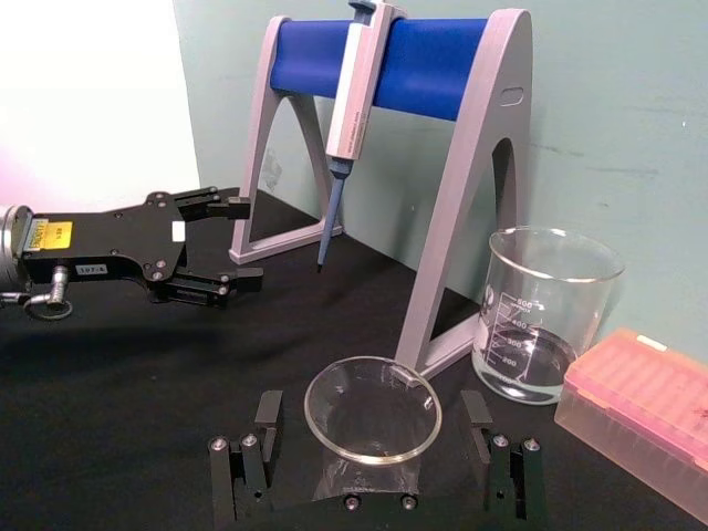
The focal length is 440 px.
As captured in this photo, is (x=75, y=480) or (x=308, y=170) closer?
(x=75, y=480)

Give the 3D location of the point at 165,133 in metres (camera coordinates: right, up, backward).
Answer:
(-0.409, 0.292, -0.954)

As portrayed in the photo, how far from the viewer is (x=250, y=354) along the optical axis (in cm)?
38.7

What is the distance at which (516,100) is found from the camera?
0.30 meters

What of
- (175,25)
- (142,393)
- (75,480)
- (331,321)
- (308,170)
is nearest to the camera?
(75,480)

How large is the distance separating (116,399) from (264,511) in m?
0.27

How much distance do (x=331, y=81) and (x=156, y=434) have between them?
1.075 feet

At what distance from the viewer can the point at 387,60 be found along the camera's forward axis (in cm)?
34.8

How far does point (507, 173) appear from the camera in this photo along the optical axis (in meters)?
0.34

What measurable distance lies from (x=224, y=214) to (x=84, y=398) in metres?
0.18

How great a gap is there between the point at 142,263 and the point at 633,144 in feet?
1.18

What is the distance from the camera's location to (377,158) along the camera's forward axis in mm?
541

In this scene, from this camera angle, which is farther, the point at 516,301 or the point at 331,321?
the point at 331,321

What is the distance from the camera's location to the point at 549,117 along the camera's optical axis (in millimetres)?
362

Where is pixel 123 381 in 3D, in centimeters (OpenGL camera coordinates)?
(-18.6, -9.4, -35.4)

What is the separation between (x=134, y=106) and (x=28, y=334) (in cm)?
64.7

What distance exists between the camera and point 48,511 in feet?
0.84

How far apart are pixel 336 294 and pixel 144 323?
0.20 meters

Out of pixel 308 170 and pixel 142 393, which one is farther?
pixel 308 170

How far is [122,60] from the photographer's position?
85.2 cm

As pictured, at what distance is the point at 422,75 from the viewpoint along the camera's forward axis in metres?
0.33

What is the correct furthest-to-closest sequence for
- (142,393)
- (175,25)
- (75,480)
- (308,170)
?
(175,25)
(308,170)
(142,393)
(75,480)

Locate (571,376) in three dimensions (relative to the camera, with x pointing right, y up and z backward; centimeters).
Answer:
(15.6, -7.9, -30.7)
